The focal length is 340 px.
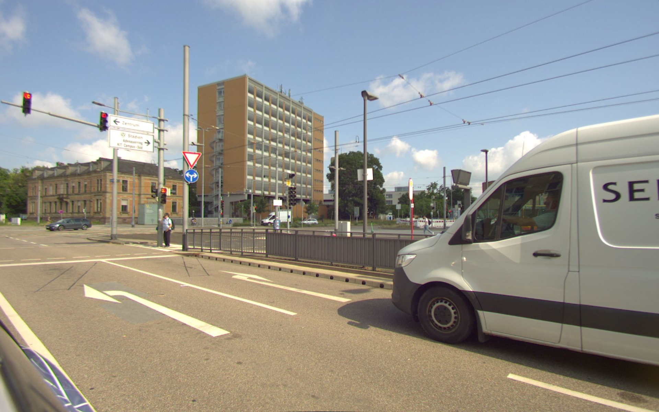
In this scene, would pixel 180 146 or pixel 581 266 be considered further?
pixel 180 146

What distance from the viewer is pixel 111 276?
874 cm

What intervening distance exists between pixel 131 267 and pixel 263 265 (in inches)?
154

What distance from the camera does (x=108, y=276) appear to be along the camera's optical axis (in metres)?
8.65

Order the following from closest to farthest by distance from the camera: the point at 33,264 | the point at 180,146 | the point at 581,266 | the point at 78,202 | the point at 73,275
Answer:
1. the point at 581,266
2. the point at 73,275
3. the point at 33,264
4. the point at 180,146
5. the point at 78,202

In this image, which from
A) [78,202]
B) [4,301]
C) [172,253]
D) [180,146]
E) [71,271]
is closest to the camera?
[4,301]

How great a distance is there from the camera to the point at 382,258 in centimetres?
848

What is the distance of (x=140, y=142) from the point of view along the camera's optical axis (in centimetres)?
1519

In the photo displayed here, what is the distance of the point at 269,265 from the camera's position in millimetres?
10459

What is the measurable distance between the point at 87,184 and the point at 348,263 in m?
84.6

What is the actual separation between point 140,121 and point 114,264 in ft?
23.3

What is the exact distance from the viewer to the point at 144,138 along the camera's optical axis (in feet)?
50.1

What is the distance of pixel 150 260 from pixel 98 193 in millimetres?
71467

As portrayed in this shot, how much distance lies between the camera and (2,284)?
7419 mm

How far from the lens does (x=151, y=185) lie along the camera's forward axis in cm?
7670

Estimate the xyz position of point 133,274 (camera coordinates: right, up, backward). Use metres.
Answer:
(-5.05, -1.80, -9.05)

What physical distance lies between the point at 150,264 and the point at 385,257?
7693 mm

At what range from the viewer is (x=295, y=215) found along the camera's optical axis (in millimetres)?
61506

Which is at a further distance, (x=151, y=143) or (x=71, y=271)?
(x=151, y=143)

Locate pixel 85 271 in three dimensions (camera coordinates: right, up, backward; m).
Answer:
(-6.58, -1.79, -9.43)

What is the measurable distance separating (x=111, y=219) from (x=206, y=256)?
67.7m

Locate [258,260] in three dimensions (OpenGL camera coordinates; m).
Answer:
(-2.21, -1.82, -11.54)

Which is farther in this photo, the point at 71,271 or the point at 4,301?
the point at 71,271
